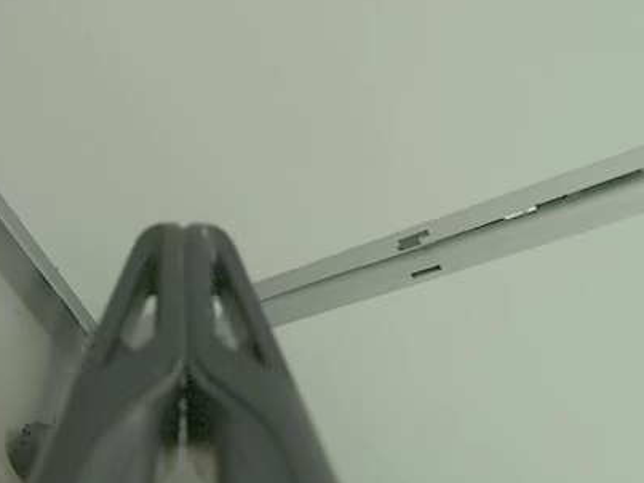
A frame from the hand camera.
depth of pixel 612,3
No need to be exact. Write numbers in words.
Answer:
seventy-eight centimetres
depth of pixel 419,402
No need to be exact. Write numbers in words.
Answer:
one hundred nine centimetres
Find the real distance, not the image one, between pixel 612,3 and pixel 419,402. No need to be exact. Write numbers in words.
Answer:
fifty-five centimetres
Say whether pixel 317,16 sits closer to the lens than pixel 545,363 does. True or false?
Answer:
true
How far into the scene is pixel 16,467, counting from the camera? No need to be exact. Write numbers in words.
Answer:
eighty-two centimetres
Estimate the distance between the camera and pixel 2,360. No need to be exact. Write numbers in words.
Answer:
eighty-seven centimetres
camera to pixel 272,53 distance pls
No need to be exact. Write numbers in words.
Answer:
seventy-eight centimetres
